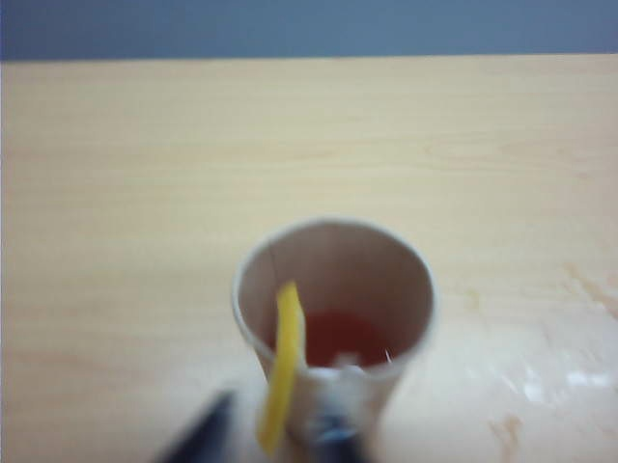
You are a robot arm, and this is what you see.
Q1. A rangefinder aimed at the lemon slice at (291, 327) accidentally measured the paper cup at (349, 264) instead. Is the resulting reading for the lemon slice at (291, 327) too low or too high?
A1. Too high

Q2. Moving the lemon slice at (291, 327) and the paper cup at (349, 264) only sideways so that one eclipses the other as seen from the camera, which gets eclipsed, the paper cup at (349, 264) or the lemon slice at (291, 327)?
A2. The paper cup

